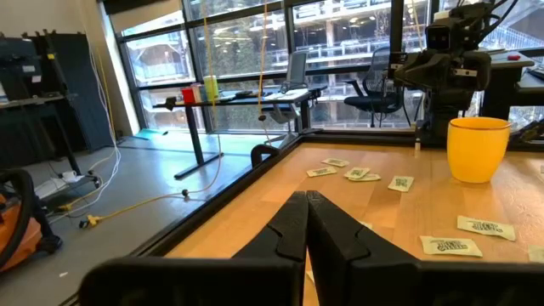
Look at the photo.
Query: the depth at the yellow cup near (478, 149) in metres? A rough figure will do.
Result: Maybe 0.5 m.
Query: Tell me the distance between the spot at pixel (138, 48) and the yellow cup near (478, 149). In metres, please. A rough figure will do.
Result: Best guess: 4.7 m.
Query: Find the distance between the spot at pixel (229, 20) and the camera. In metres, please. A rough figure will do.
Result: 3.4 m from the camera.
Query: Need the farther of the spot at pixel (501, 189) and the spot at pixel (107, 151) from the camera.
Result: That would be the spot at pixel (107, 151).
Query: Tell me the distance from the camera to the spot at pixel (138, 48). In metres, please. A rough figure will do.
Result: About 4.2 m.
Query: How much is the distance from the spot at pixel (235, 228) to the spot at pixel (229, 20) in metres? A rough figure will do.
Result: About 3.5 m apart.
